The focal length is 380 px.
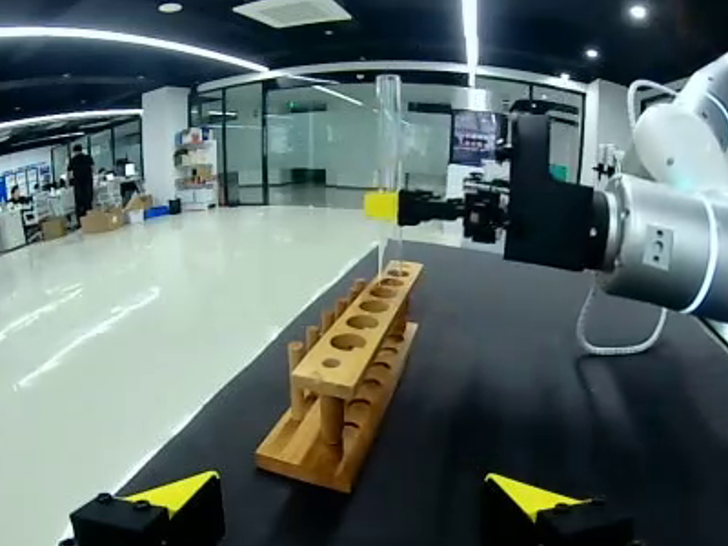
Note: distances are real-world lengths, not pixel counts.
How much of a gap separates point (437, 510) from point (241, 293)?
2889 millimetres

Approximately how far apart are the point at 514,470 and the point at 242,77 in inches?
287.48

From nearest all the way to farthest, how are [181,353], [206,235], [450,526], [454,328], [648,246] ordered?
[450,526], [648,246], [454,328], [181,353], [206,235]

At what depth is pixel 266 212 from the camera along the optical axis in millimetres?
5881

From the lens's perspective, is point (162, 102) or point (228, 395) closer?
point (228, 395)

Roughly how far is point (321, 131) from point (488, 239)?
264.09 inches

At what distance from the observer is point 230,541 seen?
0.172m

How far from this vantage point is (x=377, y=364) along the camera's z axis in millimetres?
348

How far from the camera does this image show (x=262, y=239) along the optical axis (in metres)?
4.478

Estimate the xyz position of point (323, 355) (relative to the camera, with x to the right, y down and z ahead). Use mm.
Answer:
(-25, 50, 228)

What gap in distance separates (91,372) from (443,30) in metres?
5.129

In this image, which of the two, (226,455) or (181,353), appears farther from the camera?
(181,353)

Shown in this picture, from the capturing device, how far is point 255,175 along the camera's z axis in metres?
6.705

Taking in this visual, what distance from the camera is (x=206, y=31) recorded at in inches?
160.34

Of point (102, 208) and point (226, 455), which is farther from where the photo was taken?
point (102, 208)

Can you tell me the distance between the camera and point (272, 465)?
231mm

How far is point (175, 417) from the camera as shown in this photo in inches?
57.22

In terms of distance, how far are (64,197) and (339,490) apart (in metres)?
6.843

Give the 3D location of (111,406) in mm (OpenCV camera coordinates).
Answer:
(-1228, 588, 1478)

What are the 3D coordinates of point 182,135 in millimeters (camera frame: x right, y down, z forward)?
(-2957, -2397, 5609)

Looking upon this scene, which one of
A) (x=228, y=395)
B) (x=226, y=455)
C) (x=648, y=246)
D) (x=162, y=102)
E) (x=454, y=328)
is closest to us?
(x=648, y=246)

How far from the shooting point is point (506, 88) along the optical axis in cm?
517.8

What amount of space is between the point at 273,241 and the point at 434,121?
3.264 meters
